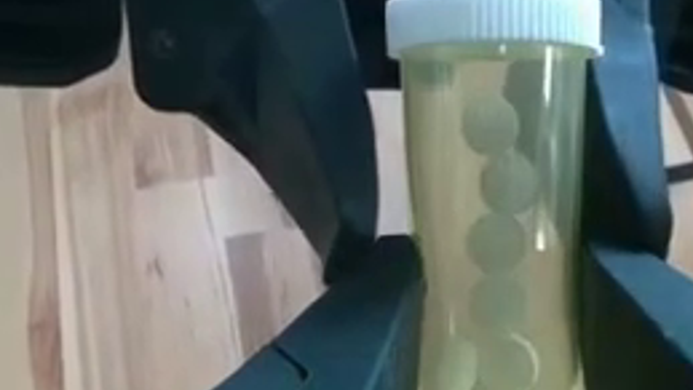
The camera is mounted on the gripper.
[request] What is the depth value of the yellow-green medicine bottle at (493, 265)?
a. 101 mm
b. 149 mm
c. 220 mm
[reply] a. 101 mm
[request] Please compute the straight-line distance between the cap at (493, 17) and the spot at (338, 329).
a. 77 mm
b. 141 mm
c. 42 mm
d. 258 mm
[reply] c. 42 mm
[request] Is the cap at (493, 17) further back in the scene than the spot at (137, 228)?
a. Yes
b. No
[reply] b. No
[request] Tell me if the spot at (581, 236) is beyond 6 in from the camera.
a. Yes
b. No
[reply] b. No
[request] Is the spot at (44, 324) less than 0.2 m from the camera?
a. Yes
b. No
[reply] b. No
